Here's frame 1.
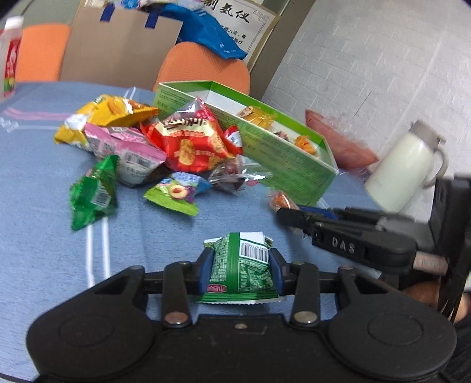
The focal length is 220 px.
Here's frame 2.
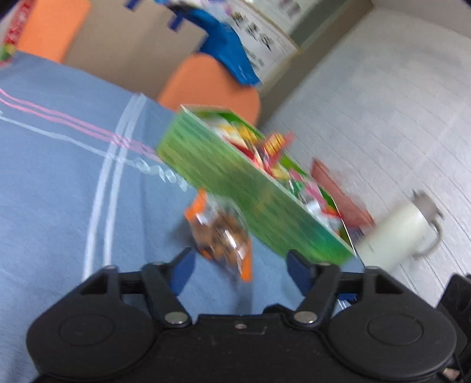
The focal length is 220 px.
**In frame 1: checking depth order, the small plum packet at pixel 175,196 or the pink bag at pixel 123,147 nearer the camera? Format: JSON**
{"estimate": "pink bag"}

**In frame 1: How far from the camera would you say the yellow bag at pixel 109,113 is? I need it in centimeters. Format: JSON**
{"estimate_cm": 16.3}

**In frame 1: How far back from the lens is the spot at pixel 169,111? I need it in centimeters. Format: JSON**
{"estimate_cm": 26.8}

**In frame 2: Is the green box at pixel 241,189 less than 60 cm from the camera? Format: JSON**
{"estimate": true}

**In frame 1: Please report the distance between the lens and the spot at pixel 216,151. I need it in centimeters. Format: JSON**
{"estimate_cm": 18.9}

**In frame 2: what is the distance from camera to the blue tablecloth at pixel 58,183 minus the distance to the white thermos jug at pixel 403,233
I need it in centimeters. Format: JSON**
{"estimate_cm": -29.8}

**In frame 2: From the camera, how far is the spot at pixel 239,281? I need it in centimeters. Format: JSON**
{"estimate_cm": 19.2}

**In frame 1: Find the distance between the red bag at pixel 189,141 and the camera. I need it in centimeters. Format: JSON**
{"estimate_cm": 18.4}

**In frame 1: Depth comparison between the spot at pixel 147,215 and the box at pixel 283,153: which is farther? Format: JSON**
{"estimate": "box at pixel 283,153"}

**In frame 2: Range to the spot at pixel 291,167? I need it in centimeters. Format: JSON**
{"estimate_cm": 41.4}

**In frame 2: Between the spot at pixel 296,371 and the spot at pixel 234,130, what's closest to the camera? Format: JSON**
{"estimate": "spot at pixel 296,371"}

